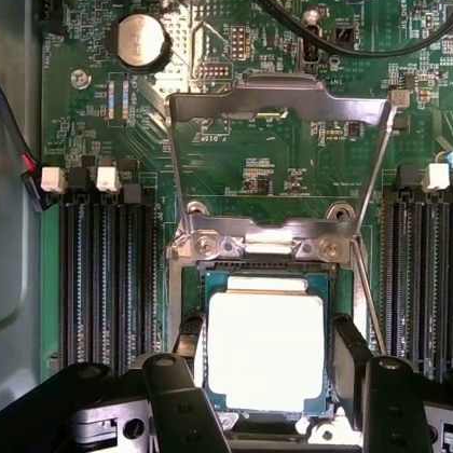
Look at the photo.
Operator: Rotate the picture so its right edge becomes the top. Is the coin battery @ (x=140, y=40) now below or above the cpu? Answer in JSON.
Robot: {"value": "below"}
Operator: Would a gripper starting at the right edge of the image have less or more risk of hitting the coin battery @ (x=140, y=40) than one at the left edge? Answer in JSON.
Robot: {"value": "less"}
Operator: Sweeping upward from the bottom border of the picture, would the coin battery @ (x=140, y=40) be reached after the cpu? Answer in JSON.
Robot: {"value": "yes"}
